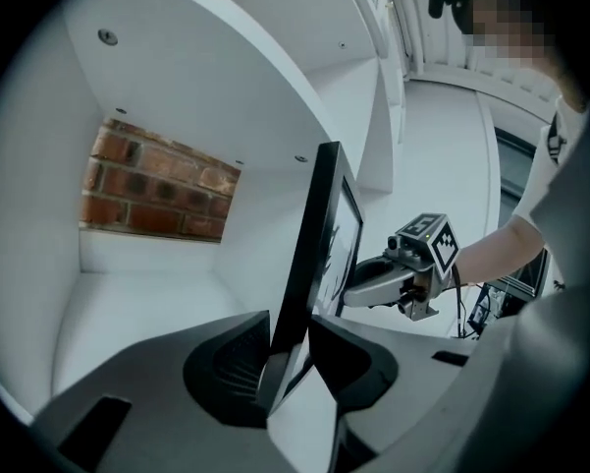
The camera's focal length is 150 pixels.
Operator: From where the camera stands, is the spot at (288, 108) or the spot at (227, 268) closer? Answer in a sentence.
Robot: Depth-wise, of the spot at (288, 108) and the spot at (227, 268), the nearer is the spot at (288, 108).
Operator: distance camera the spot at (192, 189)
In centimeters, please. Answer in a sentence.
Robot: The spot at (192, 189) has a depth from the camera of 29.0 centimeters.
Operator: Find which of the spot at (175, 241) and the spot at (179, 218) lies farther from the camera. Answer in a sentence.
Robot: Of the spot at (175, 241) and the spot at (179, 218), the more remote from the camera is the spot at (179, 218).
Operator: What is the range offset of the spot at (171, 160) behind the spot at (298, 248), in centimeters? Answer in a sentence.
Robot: In this image, the spot at (171, 160) is behind the spot at (298, 248) by roughly 13.8 centimeters.
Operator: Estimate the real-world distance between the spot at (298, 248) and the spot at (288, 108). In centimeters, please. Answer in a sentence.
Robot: The distance from the spot at (298, 248) to the spot at (288, 108) is 9.0 centimeters.
